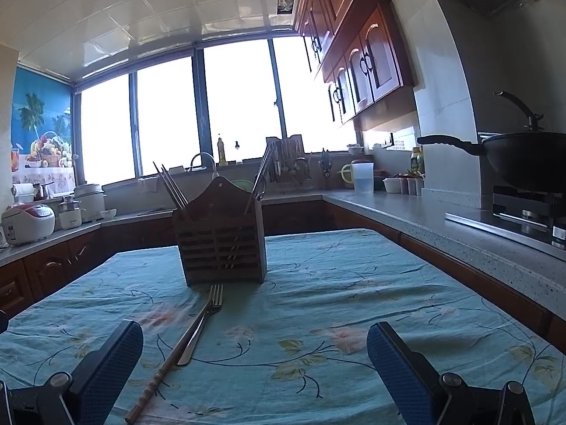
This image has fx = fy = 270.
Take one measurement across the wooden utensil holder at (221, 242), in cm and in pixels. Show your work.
Actual size ≈ 19.2 cm
Edges: (215, 178), (222, 281)
Size in the image = √((222 - 215)² + (281 - 178)²) = 103 px
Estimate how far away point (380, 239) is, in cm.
61.1
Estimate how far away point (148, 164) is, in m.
2.23
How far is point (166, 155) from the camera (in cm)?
220.3
